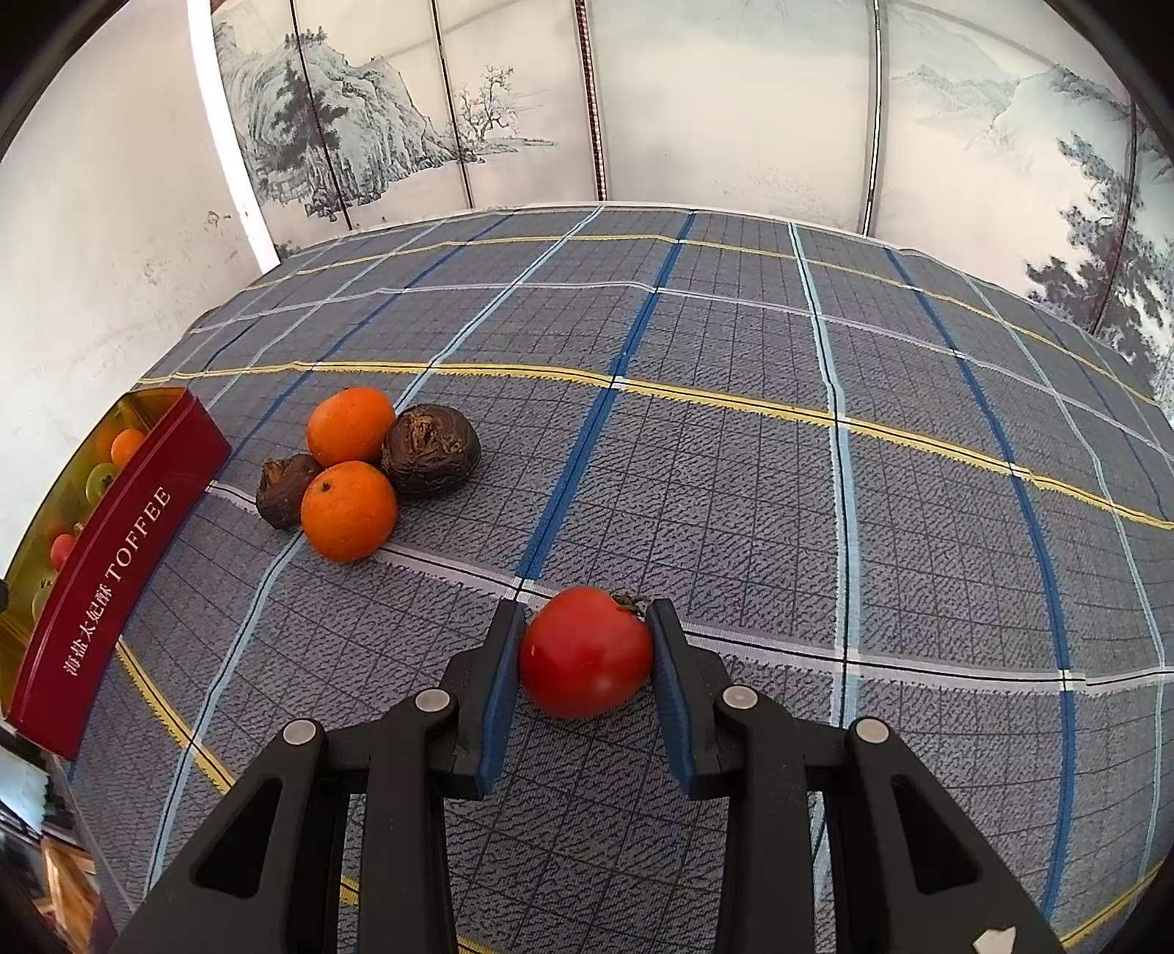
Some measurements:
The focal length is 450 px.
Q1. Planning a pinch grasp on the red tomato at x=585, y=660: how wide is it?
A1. Approximately 0.030 m

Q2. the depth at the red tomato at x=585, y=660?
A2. Approximately 0.096 m

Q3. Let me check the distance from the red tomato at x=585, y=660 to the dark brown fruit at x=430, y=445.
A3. Approximately 0.099 m

